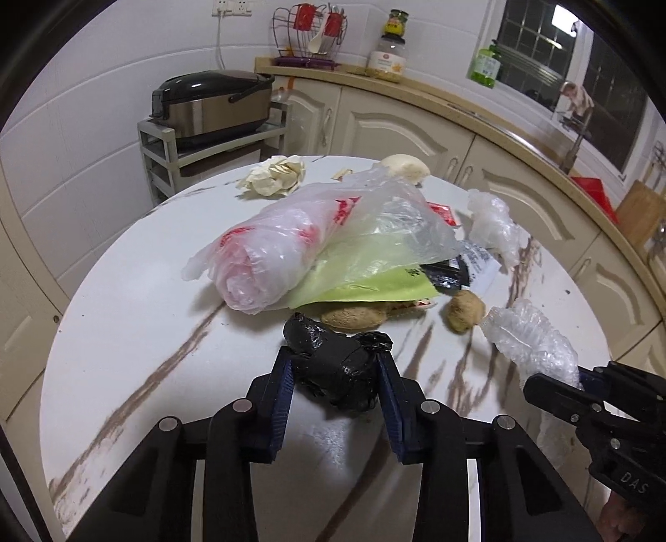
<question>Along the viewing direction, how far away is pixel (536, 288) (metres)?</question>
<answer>0.240 m</answer>
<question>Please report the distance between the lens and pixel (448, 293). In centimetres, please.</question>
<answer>20.4 cm</answer>
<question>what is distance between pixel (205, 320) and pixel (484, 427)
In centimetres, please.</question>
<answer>15.9 cm</answer>
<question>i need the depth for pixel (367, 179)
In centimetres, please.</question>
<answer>18.3 cm</answer>
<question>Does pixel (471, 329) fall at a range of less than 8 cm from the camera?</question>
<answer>No</answer>
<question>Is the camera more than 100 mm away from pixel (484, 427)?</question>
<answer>No</answer>
